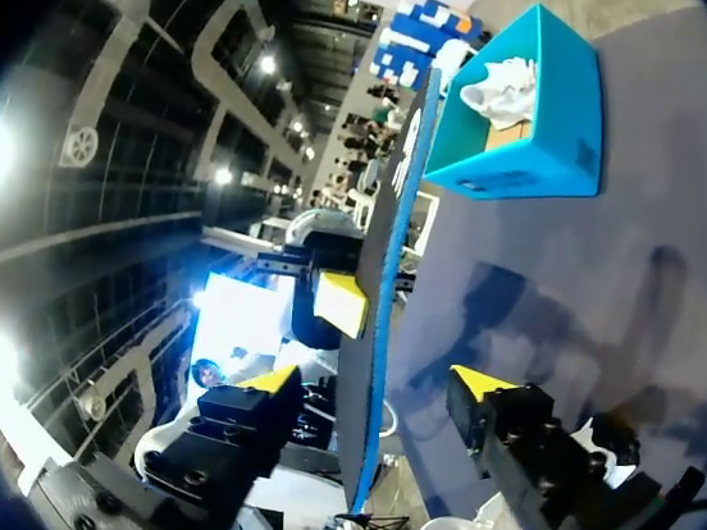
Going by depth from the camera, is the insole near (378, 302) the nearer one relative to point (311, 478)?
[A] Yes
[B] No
[A] Yes
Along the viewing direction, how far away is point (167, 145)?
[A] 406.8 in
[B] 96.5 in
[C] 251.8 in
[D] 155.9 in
[D] 155.9 in
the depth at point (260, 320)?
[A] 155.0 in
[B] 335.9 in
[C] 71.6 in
[C] 71.6 in
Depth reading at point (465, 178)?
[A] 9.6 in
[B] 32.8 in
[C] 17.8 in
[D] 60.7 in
[C] 17.8 in
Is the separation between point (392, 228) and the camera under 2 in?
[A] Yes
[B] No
[B] No
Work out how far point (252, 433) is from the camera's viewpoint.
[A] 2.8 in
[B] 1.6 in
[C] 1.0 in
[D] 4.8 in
[A] 2.8 in
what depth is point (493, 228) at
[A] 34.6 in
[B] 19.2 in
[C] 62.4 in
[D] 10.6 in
[B] 19.2 in
